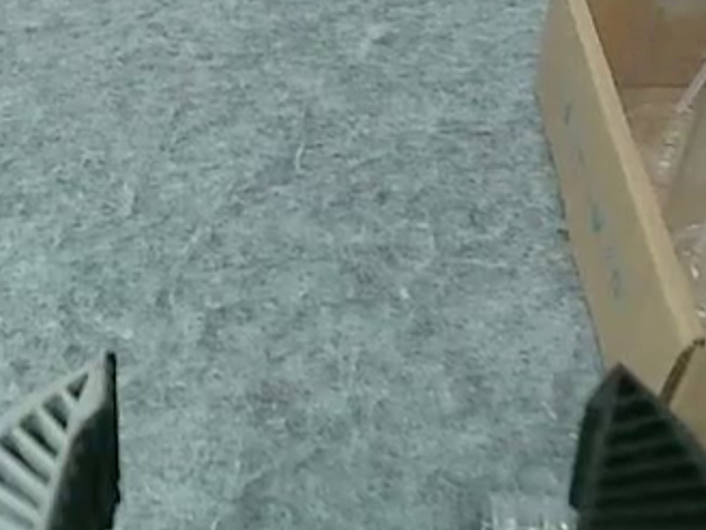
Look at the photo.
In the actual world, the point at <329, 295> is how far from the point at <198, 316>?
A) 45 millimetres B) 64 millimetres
A)
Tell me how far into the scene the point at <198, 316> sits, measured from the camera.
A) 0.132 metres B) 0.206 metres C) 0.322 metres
C)
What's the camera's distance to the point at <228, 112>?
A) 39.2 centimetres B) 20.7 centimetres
A)
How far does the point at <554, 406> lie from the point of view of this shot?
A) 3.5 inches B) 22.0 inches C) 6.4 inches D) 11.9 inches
D)
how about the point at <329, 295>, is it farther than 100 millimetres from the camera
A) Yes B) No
A)
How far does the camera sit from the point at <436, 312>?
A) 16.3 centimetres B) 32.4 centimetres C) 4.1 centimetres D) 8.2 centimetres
B)
